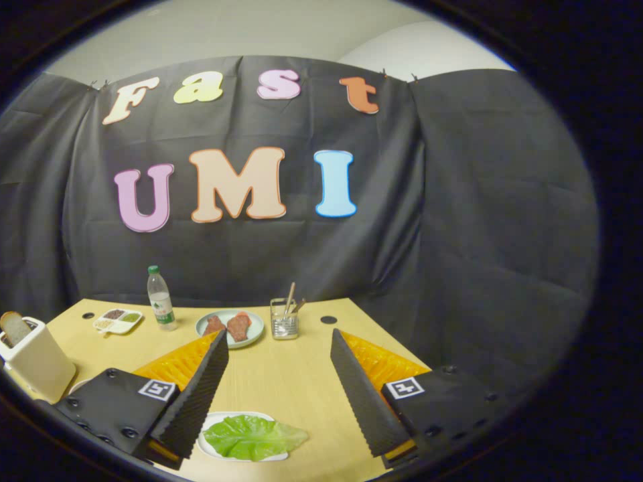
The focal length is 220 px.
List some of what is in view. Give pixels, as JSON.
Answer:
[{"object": "glass jar", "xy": [284, 318]}, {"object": "cream toaster", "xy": [37, 361]}, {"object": "water bottle", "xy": [160, 298]}, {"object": "white tray", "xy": [216, 418]}, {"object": "leafy greens", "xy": [253, 436]}, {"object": "pale green plate", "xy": [230, 328]}]

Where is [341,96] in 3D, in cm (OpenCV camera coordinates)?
(12.5, -75.3, 79.6)

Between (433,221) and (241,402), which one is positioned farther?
(433,221)

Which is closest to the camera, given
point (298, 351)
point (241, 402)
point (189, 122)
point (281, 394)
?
point (241, 402)

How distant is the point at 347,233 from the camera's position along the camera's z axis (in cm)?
90.2

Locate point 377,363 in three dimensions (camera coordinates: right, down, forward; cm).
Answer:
(3.3, 7.4, 9.8)

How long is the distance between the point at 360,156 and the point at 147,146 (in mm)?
912

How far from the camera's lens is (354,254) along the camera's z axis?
2.976 ft

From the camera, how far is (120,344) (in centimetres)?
35.2

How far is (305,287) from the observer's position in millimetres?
906

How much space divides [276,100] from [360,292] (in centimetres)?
104.1

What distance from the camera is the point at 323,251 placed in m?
0.905

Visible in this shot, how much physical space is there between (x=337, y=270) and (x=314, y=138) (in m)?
0.634

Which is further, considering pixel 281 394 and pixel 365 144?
pixel 365 144

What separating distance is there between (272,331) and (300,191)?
59.3 centimetres

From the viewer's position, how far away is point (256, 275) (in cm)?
85.6

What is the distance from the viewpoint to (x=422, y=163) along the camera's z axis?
862 millimetres

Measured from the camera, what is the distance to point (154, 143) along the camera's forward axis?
0.631 metres
